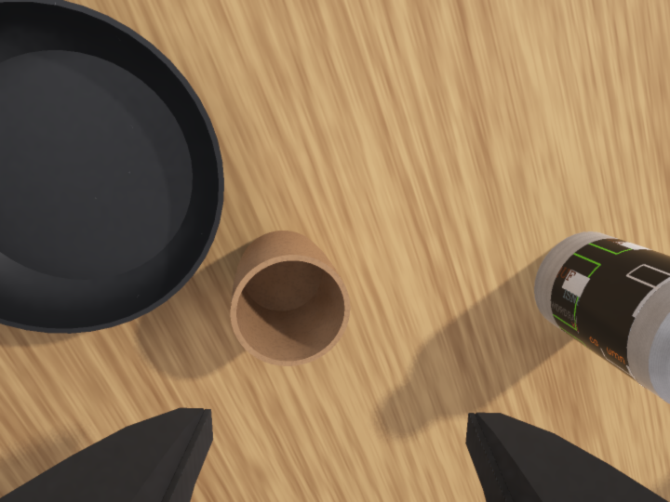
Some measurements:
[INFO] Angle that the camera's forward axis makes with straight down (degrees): 19 deg
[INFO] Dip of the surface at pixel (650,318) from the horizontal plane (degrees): 90 deg
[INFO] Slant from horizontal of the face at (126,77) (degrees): 1 deg
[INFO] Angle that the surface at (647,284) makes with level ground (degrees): 90 deg
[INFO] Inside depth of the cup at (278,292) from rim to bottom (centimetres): 4.6 centimetres
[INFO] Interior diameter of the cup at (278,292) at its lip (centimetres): 4.1 centimetres
